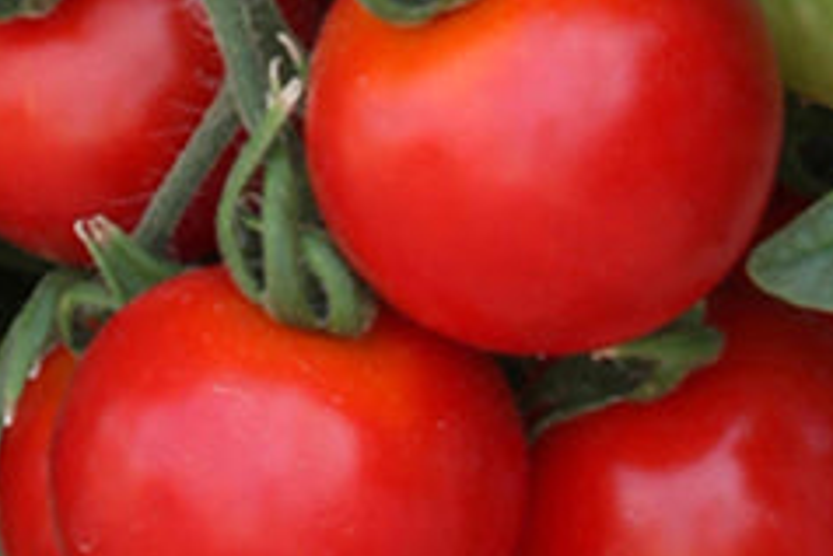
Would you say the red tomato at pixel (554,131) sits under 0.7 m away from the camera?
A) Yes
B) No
A
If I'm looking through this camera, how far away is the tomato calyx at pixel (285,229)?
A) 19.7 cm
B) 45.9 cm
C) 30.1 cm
C
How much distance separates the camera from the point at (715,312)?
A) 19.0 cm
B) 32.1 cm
B
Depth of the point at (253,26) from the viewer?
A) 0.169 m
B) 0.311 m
B
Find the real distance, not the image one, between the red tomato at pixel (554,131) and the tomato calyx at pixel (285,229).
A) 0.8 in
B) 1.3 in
A
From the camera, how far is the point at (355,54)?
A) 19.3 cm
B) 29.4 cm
B
